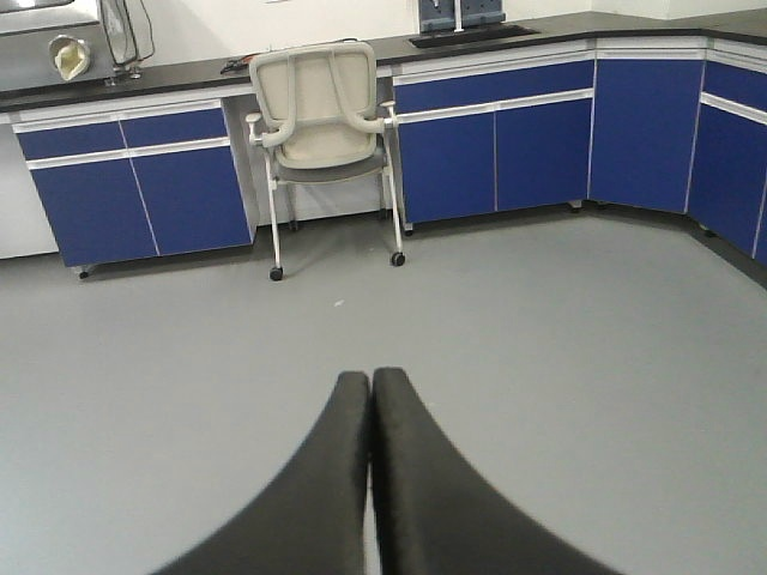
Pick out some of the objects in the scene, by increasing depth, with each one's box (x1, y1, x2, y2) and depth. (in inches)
blue cabinet: [689, 105, 767, 255]; 78.3 in
beige office chair: [246, 41, 405, 280]; 82.9 in
blue cabinet: [590, 60, 703, 212]; 87.9 in
blue cabinet: [32, 159, 157, 266]; 93.5 in
blue cabinet: [133, 147, 250, 255]; 94.0 in
blue cabinet: [399, 114, 495, 223]; 95.3 in
blue cabinet: [496, 99, 592, 210]; 95.6 in

